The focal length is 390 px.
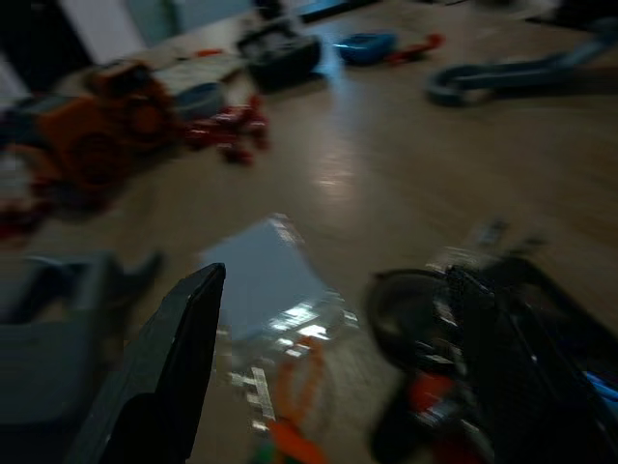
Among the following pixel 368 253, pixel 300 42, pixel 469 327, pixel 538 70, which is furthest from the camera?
pixel 300 42

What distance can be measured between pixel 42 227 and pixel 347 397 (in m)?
0.331

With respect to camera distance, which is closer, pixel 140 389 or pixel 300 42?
pixel 140 389

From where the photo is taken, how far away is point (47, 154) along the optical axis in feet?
1.097

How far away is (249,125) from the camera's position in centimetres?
39.4

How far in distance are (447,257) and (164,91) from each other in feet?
1.124

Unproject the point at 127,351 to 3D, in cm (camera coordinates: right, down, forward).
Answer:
(-3.4, 2.2, 7.3)

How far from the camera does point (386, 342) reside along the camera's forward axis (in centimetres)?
16.0

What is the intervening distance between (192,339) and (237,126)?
345 mm

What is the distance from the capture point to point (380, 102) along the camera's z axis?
36.3 centimetres

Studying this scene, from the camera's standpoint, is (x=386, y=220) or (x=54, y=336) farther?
(x=386, y=220)

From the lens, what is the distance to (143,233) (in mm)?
300

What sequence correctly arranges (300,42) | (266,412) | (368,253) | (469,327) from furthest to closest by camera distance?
1. (300,42)
2. (368,253)
3. (266,412)
4. (469,327)

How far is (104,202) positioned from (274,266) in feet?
0.719

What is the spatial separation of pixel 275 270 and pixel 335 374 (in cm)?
7.8

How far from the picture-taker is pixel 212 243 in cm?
26.4

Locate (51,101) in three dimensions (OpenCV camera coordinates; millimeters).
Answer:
(-235, -122, 349)

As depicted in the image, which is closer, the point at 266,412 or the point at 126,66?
the point at 266,412

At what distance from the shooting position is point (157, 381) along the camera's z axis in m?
0.067

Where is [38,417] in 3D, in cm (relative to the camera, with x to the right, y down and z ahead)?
(-11.4, 7.7, 16.2)

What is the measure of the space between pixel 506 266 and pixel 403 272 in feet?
0.148

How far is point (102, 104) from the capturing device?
0.367m

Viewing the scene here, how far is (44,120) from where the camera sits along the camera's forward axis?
321mm
